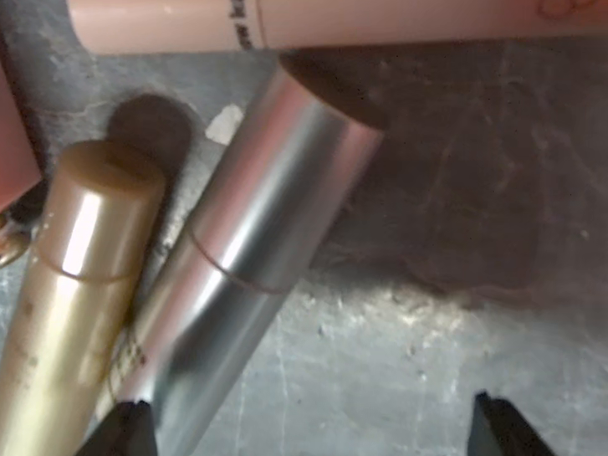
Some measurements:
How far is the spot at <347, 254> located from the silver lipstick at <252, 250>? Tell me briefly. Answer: About 2.7 cm apart.
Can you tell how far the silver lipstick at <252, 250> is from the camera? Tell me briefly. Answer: About 10.0 cm from the camera.
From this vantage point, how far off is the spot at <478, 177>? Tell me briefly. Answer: About 11.1 cm from the camera.
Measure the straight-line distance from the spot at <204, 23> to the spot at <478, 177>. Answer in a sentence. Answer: That's roughly 6.0 cm.
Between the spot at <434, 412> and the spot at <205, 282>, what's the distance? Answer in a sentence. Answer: It's about 6.2 cm.
